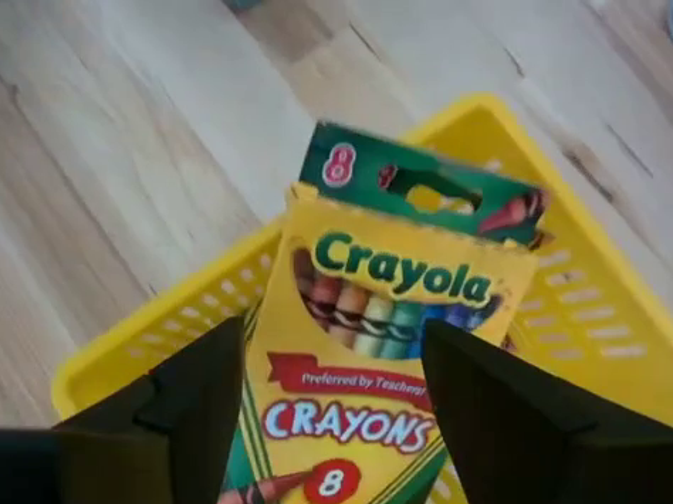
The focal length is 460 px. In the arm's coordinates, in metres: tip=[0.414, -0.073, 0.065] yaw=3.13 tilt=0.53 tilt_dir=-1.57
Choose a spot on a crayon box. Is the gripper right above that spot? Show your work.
Crayon box: at (385, 264)
Spot straight below the gripper: (331, 336)
Offset right in the picture: about 0.013 m
Offset up in the picture: about 0.018 m
Picture right, in the arm's axes = (cos(yaw), sin(yaw)) = (cos(3.13), sin(3.13)) = (-1.000, 0.012)
Picture up, in the arm's axes = (-sin(yaw), cos(yaw)) = (-0.012, -1.000)
Move = offset right * picture right + offset up * picture up = 0.013 * (-1.000, 0.012) + 0.018 * (-0.012, -1.000) = (-0.013, -0.018) m
New position = tip + move = (0.414, -0.073) + (-0.013, -0.018) = (0.401, -0.091) m
Distance to move = sqrt((-0.013)^2 + (-0.018)^2) = 0.022 m
Lined up (within 0.02 m)? 0.022 >= 0.02, so no
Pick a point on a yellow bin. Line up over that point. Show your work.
Yellow bin: at (597, 332)
Spot straight below the gripper: (331, 336)
Offset right in the picture: about 0.089 m
Offset up in the picture: about 0.002 m
Picture right, in the arm's axes = (cos(yaw), sin(yaw)) = (cos(3.13), sin(3.13)) = (-1.000, 0.012)
Picture up, in the arm's axes = (-sin(yaw), cos(yaw)) = (-0.012, -1.000)
Move = offset right * picture right + offset up * picture up = 0.089 * (-1.000, 0.012) + 0.002 * (-0.012, -1.000) = (-0.089, -0.001) m
New position = tip + move = (0.414, -0.073) + (-0.089, -0.001) = (0.325, -0.074) m
Distance to move = sqrt((-0.089)^2 + (-0.001)^2) = 0.089 m
Lined up already (within 0.02 m)? 0.089 >= 0.02, so no
